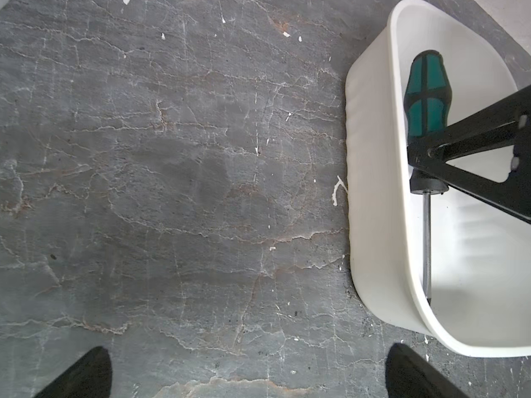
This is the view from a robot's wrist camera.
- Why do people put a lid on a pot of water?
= A lid keeps heat in, so the water boils faster.
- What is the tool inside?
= Bin
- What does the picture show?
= It shows a green and black screwdriver in a white bin on a scratched grey surface, with a black framed part crossing over it.
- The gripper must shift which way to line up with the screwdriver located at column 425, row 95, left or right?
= right
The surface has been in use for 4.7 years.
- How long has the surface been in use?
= 4.7 years
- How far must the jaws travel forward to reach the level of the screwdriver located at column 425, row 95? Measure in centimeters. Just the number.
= 15.5
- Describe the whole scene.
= A white plastic bin stands at the right on a worn, scratched grey surface. Inside it is a screwdriver with a green and black handle, and a black open-framed part reaches across it from the right edge. Two dark, blurry gripper tips show at the bottom of the view.
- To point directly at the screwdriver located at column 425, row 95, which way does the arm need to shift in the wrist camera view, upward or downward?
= up
